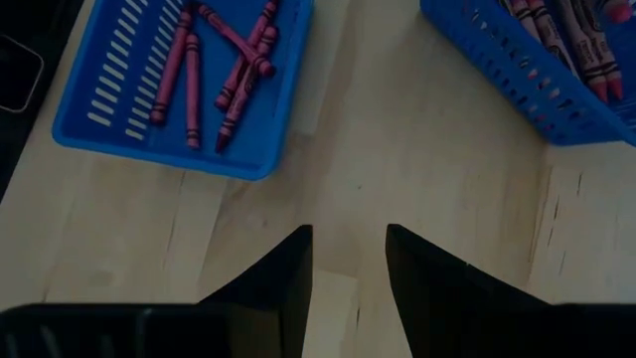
To head to the pink crayon at pixel (175, 55), should the blue basket at pixel (102, 124) move down or up in the image?
up
In this photo, is the blue basket at pixel (102, 124) on the right or the left side of the gripper?
left
For moving the red crayon at pixel (193, 65) to the blue basket at pixel (102, 124), state the direction in the image: up or down.
down
